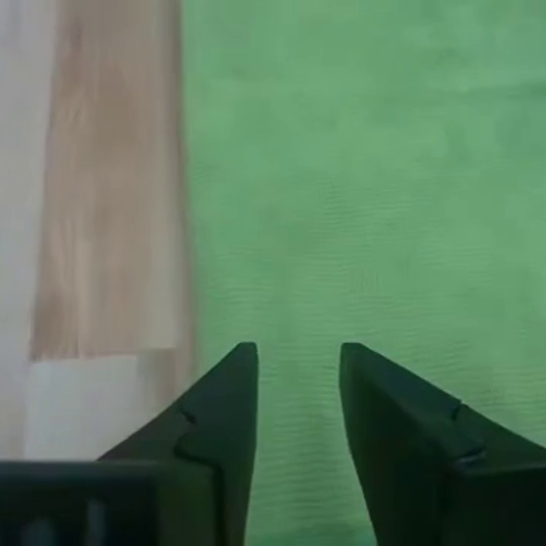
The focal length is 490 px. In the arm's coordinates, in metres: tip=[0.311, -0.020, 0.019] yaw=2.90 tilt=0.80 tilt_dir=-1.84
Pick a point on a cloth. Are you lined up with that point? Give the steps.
Cloth: pixel (460, 167)
Going straight down, the gripper lands at: (286, 393)
Error right in the picture ≈ 0.065 m
Error up in the picture ≈ 0.080 m
Picture right, in the arm's axes = (cos(yaw), sin(yaw)) = (cos(2.90), sin(2.90)) = (-0.971, 0.239)
Picture up, in the arm's axes = (-sin(yaw), cos(yaw)) = (-0.239, -0.971)
Move = error right × picture right + error up × picture up = 0.065 × (-0.971, 0.239) + 0.080 × (-0.239, -0.971) = (-0.082, -0.062) m
Goal = tip + move = (0.311, -0.020) + (-0.082, -0.062) = (0.229, -0.082) m
Distance to move = √((-0.082)² + (-0.062)²) = 0.103 m
Lined up (within 0.02 m)? 0.103 ≥ 0.02, so no
